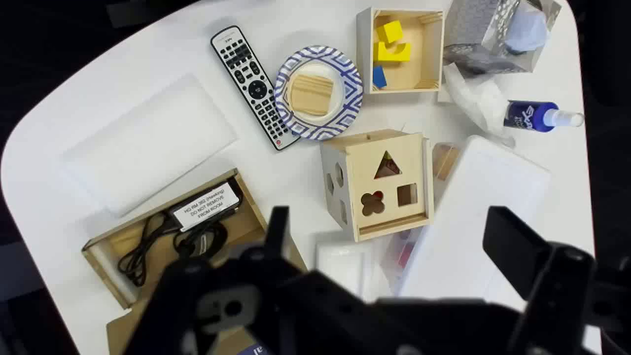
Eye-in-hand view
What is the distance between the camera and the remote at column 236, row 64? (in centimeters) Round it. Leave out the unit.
57
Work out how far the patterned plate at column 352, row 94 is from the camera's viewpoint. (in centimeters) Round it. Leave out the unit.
62
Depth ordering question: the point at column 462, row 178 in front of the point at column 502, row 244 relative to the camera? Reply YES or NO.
NO
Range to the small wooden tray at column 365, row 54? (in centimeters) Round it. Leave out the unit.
60
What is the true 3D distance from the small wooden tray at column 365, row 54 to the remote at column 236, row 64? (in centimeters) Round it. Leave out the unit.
21
